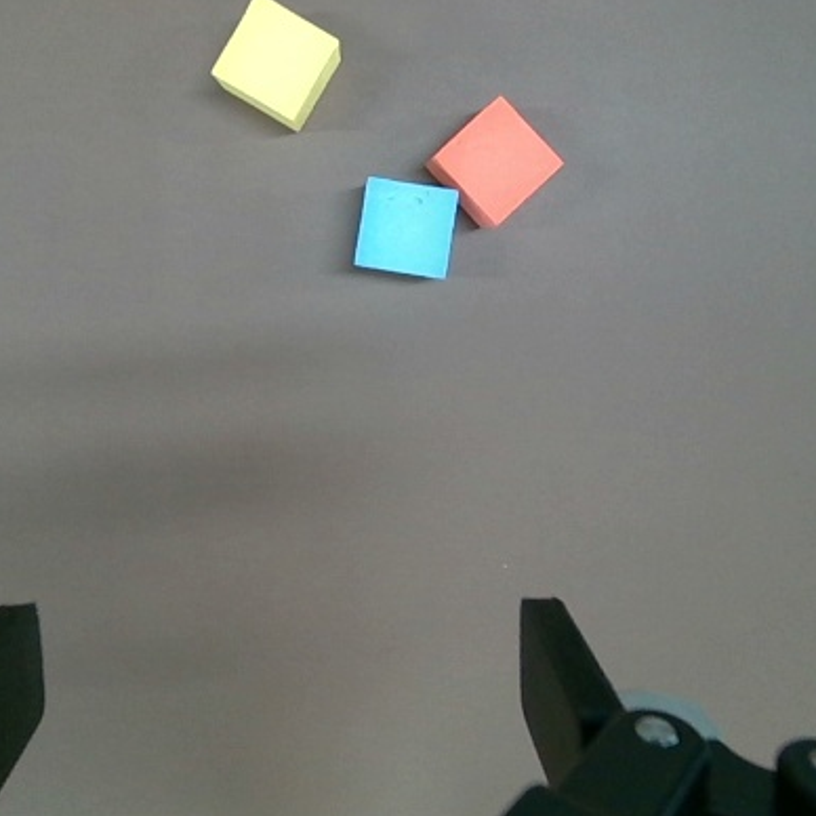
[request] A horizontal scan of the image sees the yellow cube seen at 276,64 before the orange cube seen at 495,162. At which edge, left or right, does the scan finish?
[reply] right
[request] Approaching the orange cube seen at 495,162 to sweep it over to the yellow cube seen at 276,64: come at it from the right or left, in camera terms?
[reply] right
